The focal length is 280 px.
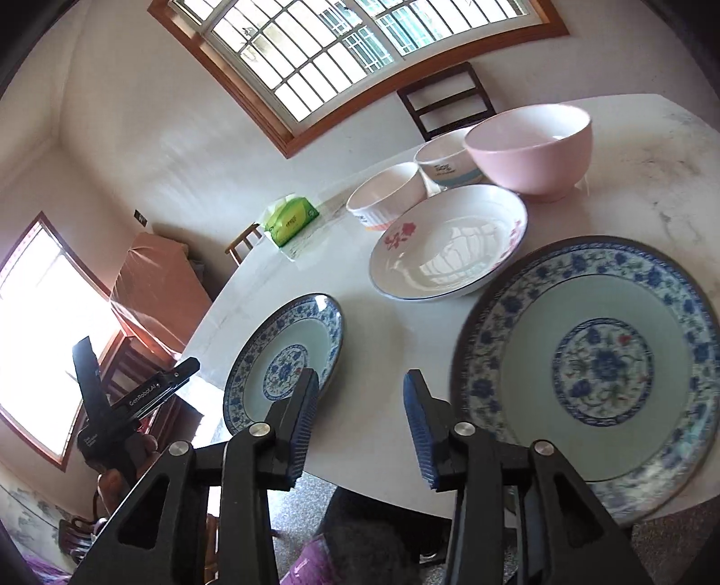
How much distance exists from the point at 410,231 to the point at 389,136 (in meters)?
1.012

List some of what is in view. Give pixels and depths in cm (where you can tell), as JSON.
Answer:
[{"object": "red flower", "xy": [401, 237], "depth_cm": 31.7}, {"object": "pink bowl", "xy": [531, 144]}]

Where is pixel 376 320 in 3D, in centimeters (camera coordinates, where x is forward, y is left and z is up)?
(27.1, -1.7, -1.4)

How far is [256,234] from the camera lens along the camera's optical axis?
160.0 cm

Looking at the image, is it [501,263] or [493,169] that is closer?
[501,263]

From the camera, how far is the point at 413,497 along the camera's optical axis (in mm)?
139

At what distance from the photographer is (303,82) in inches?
43.84

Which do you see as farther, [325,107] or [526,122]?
[325,107]

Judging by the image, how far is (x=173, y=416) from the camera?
1.784 m

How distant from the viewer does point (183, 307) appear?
197.1 centimetres

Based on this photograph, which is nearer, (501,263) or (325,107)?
(501,263)

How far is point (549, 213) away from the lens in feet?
0.711

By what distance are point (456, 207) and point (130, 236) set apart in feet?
10.777

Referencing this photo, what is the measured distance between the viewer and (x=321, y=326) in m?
0.292

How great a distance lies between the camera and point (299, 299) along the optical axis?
0.332 meters

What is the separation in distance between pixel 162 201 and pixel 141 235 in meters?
0.548

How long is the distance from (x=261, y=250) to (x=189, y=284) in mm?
1725

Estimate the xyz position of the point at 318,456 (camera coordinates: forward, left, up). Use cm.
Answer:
(19.9, 3.3, -12.2)
